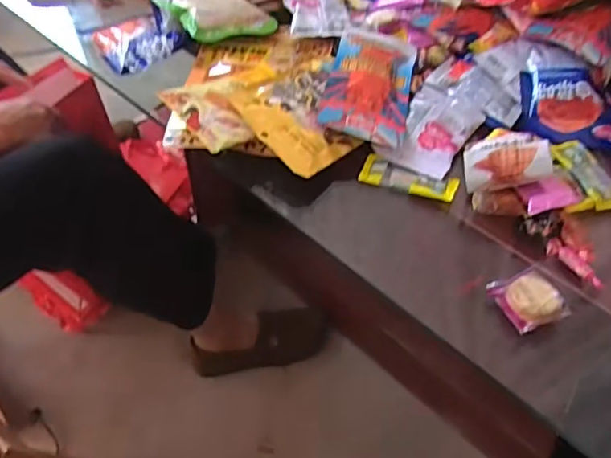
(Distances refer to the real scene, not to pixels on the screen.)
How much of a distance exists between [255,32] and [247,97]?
188 mm

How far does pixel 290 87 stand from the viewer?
2.101 feet

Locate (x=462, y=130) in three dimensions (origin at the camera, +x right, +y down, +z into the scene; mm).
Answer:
(178, -111, 640)

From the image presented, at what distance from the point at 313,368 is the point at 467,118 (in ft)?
1.709

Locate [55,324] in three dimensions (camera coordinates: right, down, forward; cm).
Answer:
(-45.9, 17.4, 103.6)

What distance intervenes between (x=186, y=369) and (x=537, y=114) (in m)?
0.693

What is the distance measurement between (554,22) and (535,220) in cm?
29.4

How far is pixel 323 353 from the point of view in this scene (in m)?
1.002

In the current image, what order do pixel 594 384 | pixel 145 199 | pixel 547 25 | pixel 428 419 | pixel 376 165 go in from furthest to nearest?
pixel 594 384 > pixel 428 419 > pixel 145 199 > pixel 547 25 > pixel 376 165

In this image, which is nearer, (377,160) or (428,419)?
(377,160)

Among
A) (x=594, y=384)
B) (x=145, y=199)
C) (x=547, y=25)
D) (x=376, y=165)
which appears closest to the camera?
(x=376, y=165)

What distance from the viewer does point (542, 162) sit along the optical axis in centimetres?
53.2

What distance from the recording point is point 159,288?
82.1cm

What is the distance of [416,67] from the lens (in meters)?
0.718

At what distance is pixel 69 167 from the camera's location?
0.689m

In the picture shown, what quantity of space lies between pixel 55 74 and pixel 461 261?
661 mm

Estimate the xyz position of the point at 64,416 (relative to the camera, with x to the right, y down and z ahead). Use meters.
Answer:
(-0.392, 0.306, 0.921)

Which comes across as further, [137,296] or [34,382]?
[34,382]

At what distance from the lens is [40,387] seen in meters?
0.946

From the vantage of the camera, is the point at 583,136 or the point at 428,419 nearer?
the point at 583,136

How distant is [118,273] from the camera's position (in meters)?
0.775

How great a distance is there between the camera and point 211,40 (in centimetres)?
73.6

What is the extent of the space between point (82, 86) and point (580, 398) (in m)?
1.242
